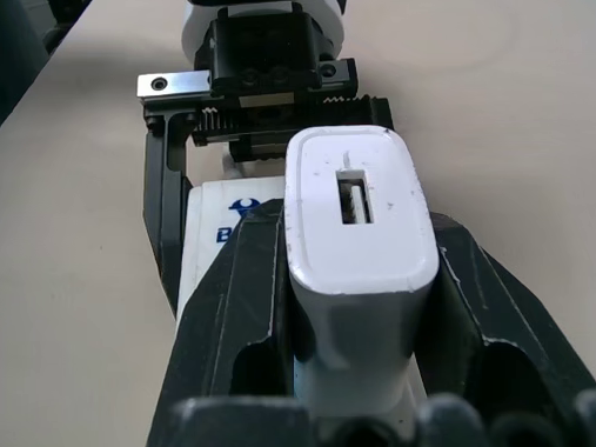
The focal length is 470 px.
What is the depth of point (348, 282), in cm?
6.6
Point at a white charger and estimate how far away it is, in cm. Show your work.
Pixel: (355, 220)
Edge pixels: (291, 275), (437, 265)
Size in pixels = √((437 - 291)² + (275 - 265)²) = 146 px
Actual size ≈ 2.2 cm
Distance from the camera = focal length · actual size / size in pixels = 470 · 2.2 / 146 = 7.1 cm
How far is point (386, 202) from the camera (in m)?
0.08
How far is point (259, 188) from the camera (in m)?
0.14
